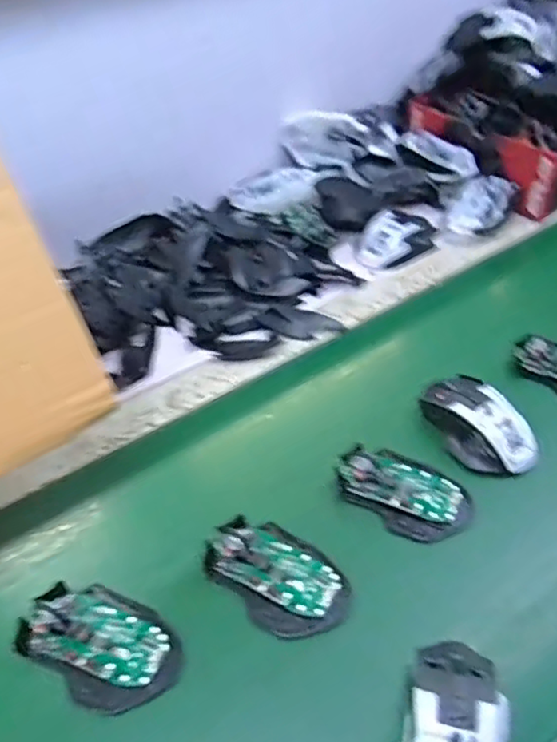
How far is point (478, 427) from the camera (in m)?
0.55
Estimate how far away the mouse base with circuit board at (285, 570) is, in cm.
47.3
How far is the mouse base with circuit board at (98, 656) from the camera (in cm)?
43.3
